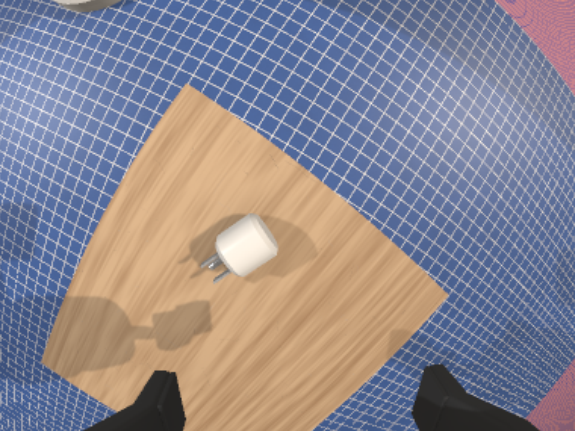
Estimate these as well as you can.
1. what's the real distance the point at <409, 393> to the plug @ <242, 247>
Roughly is fine.
8 in
2. Length of the straight line joining the point at <297, 207> and the point at <259, 347>? Roughly is fine.
4 in
3. Let me know the depth of the point at <451, 289>. Roughly is fine.
9 in
4. Could you estimate how far the plug @ <242, 247> is from the camera? Roughly is fine.
7 in
5. From this vantage point, how far off is the point at <297, 207>? Roughly is fine.
8 in
6. What's the range from the camera to the point at <304, 76>? Roughly is fine.
8 in
7. Is the gap between the camera and the point at <404, 337> smaller than 5.8 in?
nope
